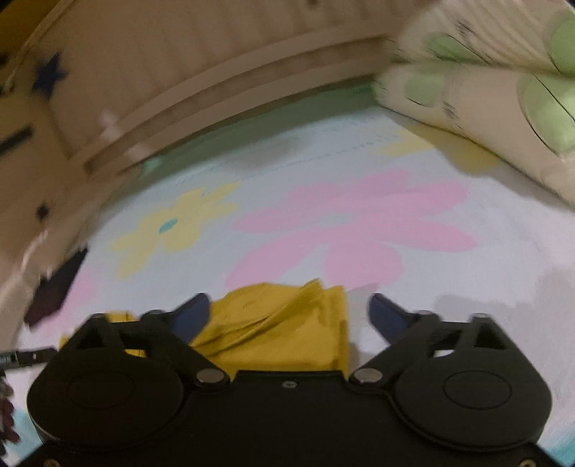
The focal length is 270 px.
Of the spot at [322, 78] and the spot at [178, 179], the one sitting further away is the spot at [322, 78].
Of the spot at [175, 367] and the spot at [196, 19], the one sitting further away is the spot at [196, 19].
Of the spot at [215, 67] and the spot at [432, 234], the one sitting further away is the spot at [215, 67].
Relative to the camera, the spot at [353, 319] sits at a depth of 0.201 metres.
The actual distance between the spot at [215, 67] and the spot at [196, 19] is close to 0.224 metres.
